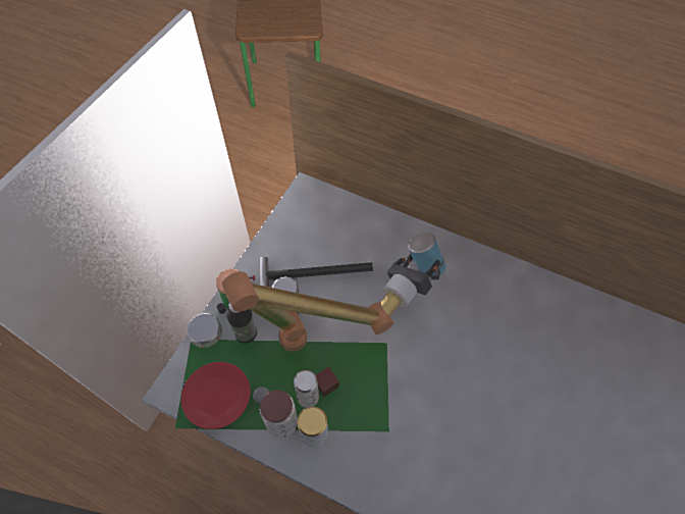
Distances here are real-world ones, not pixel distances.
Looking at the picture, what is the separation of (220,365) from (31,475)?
4.029 ft

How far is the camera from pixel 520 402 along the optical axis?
4.272 ft

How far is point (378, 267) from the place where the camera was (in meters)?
1.499

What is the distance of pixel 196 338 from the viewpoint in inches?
52.99

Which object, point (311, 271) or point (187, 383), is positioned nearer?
point (187, 383)

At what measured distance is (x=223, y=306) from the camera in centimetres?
140.3

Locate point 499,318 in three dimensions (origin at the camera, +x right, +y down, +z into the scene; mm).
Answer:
(431, 169, 1420)

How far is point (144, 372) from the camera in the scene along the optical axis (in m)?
1.888

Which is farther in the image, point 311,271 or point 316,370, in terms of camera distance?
point 311,271

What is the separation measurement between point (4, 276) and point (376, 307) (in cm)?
82.4

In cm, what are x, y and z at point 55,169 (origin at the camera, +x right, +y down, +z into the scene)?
(-62.5, -19.0, 116.3)

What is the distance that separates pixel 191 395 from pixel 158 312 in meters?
0.598

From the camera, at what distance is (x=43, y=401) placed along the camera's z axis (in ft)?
7.068

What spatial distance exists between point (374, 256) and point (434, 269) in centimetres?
23.8

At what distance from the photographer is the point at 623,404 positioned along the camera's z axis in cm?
130.1

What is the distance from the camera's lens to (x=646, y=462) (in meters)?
1.230
